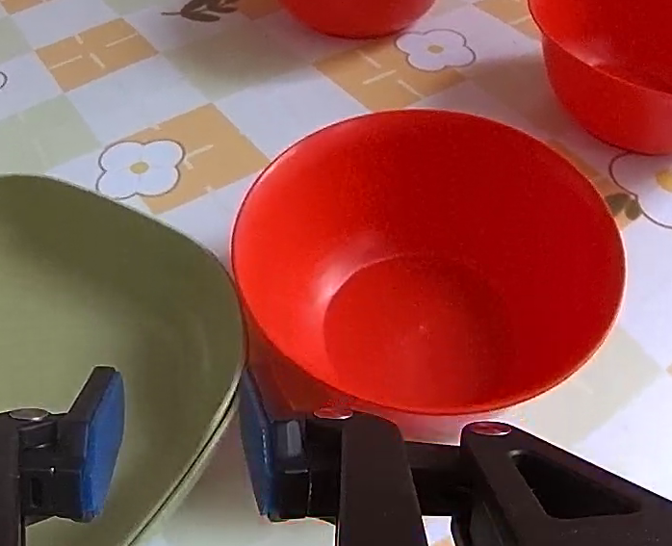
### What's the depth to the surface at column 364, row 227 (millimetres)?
257 mm

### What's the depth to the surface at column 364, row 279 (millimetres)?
257 mm

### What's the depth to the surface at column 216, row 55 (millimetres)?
362 mm

